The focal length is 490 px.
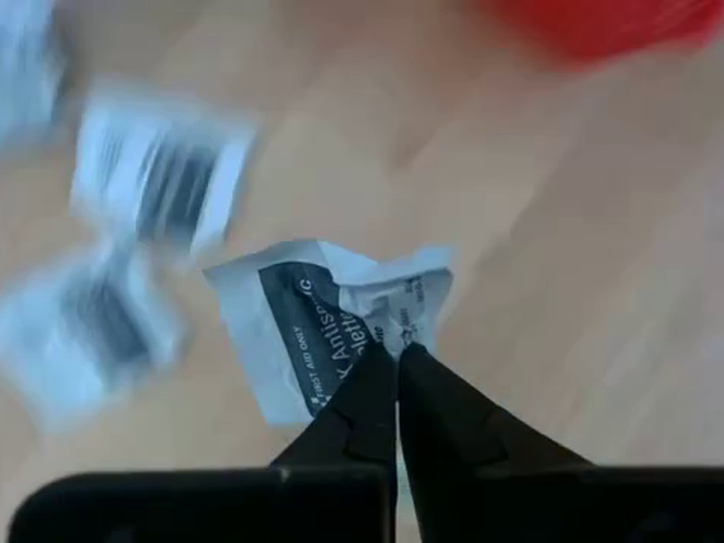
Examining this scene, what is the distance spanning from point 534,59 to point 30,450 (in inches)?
9.18

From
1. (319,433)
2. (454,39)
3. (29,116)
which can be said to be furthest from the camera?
(454,39)

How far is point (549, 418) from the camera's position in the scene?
0.19m

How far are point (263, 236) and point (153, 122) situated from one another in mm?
54

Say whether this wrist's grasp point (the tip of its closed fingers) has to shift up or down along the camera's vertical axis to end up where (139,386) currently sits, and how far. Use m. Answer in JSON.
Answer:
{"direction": "down", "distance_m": 0.020}

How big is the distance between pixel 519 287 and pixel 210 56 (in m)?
0.14

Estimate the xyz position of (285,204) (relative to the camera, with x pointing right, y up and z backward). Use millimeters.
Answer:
(-28, 24, -177)

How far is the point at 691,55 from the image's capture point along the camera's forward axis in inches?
7.99

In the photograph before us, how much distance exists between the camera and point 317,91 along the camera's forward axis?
0.18 metres

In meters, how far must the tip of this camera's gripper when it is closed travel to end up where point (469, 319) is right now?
0.09

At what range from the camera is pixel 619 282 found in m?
0.20

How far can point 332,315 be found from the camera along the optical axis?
0.11 meters

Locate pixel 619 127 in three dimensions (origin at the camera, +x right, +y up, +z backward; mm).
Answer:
(102, 57, -198)

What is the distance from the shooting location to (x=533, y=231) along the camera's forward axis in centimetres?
19.2

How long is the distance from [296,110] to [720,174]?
0.17m

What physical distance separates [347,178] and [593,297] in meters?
0.11

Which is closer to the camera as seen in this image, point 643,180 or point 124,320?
point 124,320

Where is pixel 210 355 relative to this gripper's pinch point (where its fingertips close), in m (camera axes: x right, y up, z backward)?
(-0.060, -0.010, -0.063)

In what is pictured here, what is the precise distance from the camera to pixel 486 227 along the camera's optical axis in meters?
0.19

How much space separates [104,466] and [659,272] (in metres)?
0.22

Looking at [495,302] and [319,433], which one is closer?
[319,433]

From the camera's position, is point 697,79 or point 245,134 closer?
point 245,134

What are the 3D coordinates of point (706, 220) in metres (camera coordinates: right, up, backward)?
(0.141, 0.021, -0.204)

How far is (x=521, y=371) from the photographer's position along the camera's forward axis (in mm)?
191

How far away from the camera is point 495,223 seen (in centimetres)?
18.9

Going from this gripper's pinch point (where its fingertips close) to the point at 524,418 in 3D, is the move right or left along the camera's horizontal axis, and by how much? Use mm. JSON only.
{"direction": "right", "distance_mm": 57}

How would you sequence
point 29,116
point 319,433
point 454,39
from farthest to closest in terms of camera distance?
1. point 454,39
2. point 29,116
3. point 319,433
